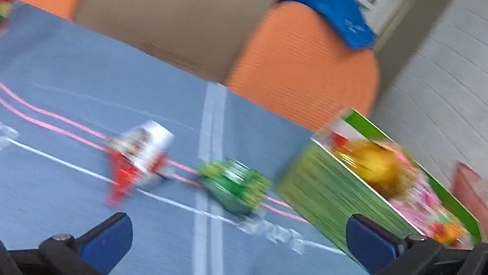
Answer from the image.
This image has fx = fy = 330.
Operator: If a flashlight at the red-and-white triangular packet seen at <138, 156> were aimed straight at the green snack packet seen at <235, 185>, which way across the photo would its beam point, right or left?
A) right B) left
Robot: A) right
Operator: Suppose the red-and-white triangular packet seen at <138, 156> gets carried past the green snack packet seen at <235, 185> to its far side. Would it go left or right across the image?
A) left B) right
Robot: B) right
